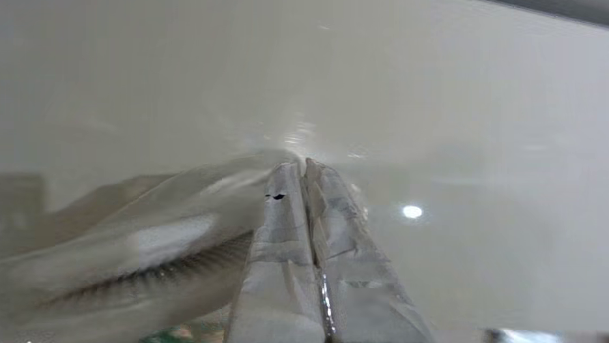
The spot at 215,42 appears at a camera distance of 0.39 m.
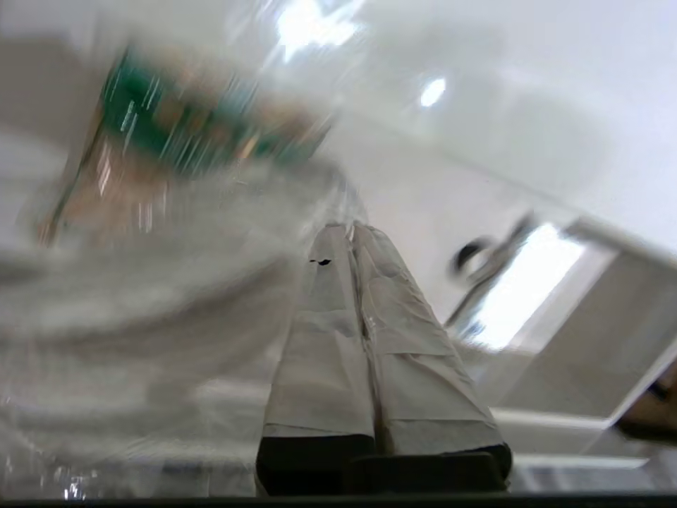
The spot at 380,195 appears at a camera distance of 0.56 m.
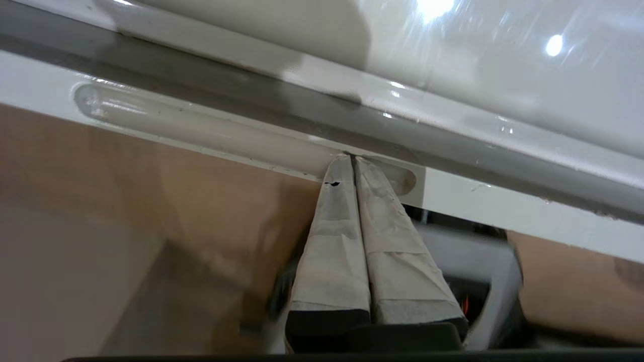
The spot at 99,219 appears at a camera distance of 0.85 m.
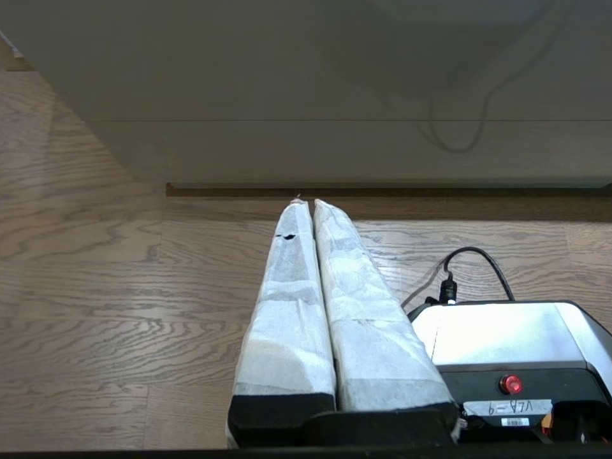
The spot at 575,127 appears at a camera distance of 0.68 m.
